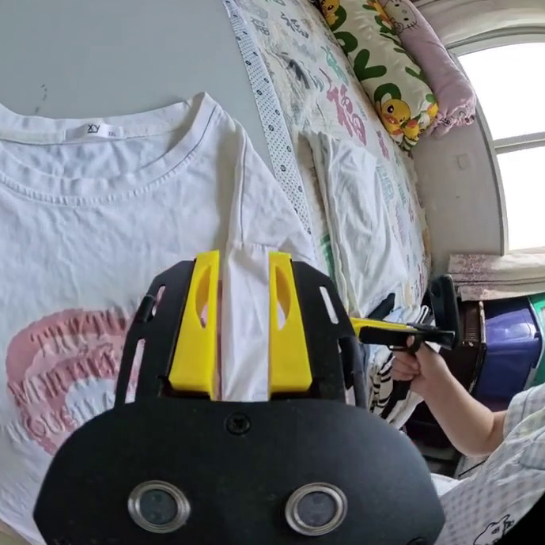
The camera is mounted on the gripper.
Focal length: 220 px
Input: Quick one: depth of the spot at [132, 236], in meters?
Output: 0.175 m.
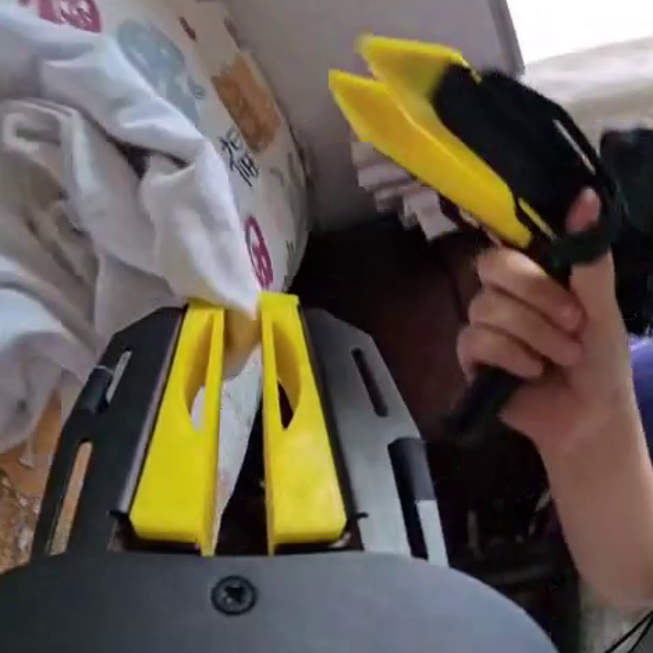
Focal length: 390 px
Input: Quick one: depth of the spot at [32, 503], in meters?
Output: 0.190 m.
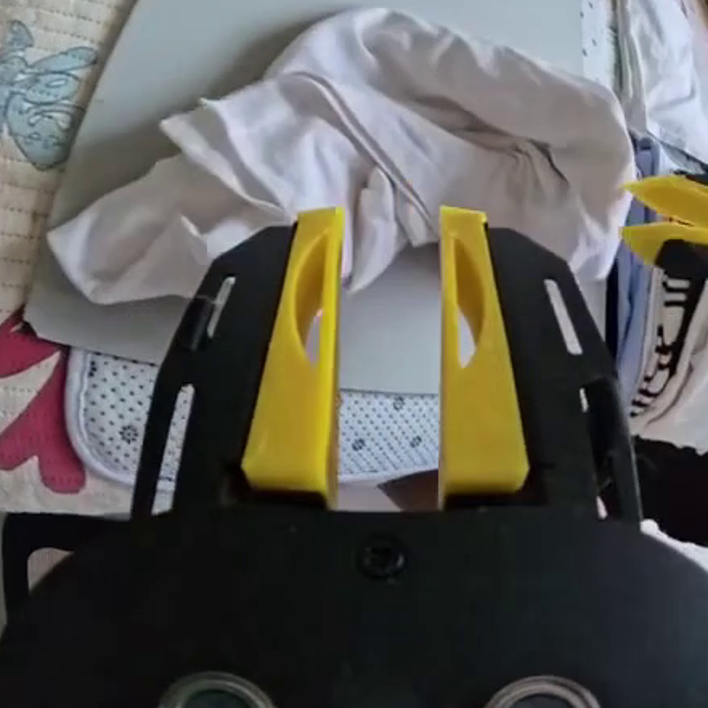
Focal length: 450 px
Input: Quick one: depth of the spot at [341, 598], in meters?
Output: 0.055 m.
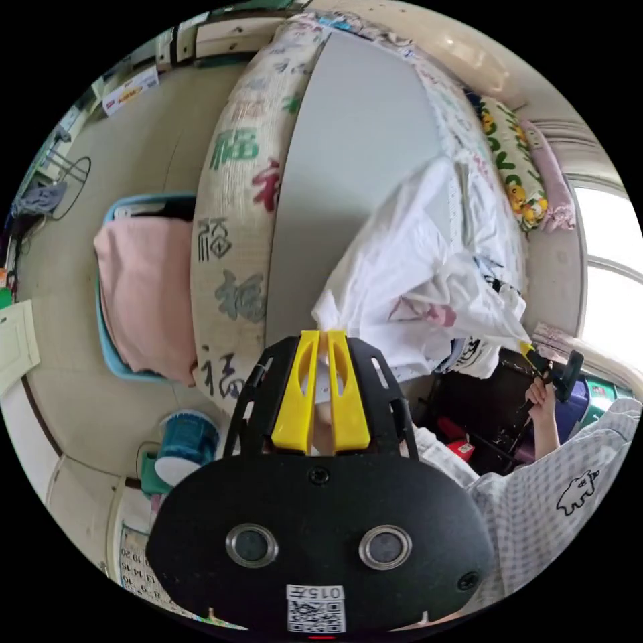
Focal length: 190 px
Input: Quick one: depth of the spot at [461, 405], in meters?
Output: 1.285 m.
